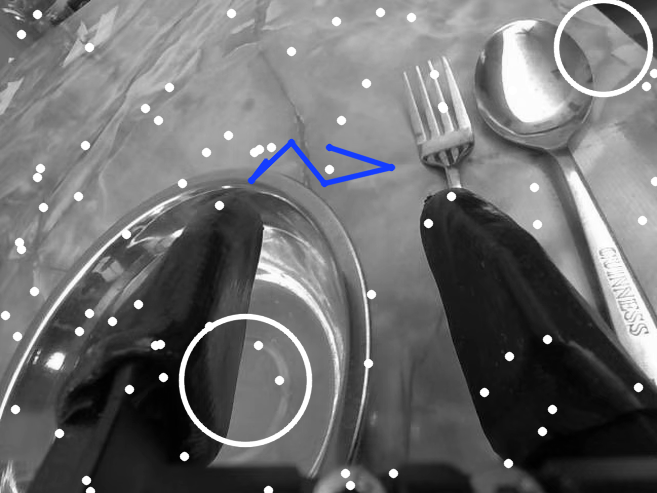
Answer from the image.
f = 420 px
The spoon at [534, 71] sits 157 mm from the camera.
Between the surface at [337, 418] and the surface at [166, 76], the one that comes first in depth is the surface at [337, 418].
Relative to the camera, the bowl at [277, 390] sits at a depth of 153 mm.
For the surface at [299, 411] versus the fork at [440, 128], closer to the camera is the surface at [299, 411].
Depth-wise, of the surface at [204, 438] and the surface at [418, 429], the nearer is the surface at [204, 438].
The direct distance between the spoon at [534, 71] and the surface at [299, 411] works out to 155 mm.
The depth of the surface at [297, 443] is 139 mm.
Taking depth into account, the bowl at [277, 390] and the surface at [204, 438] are 90 mm apart.
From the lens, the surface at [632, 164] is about 137 mm away.
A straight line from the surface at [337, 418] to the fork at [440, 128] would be 135 mm long.
